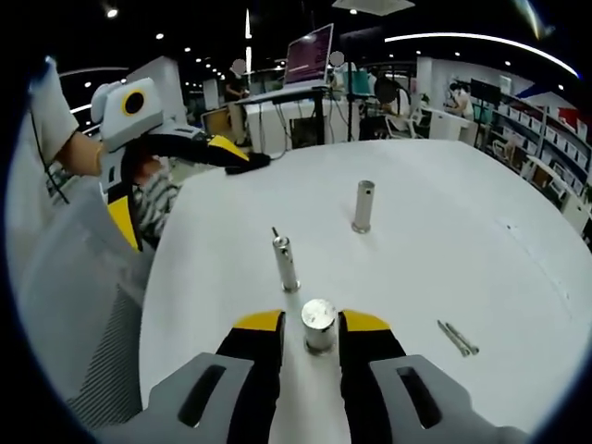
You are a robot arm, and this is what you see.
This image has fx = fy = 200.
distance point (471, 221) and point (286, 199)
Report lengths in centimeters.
32.4 cm.
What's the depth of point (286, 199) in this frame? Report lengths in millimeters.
321 mm.
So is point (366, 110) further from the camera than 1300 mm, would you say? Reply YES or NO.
YES.
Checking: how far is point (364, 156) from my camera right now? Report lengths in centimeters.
45.9 cm.
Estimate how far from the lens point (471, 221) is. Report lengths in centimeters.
24.6 cm.
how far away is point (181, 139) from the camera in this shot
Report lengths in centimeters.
16.0 cm.
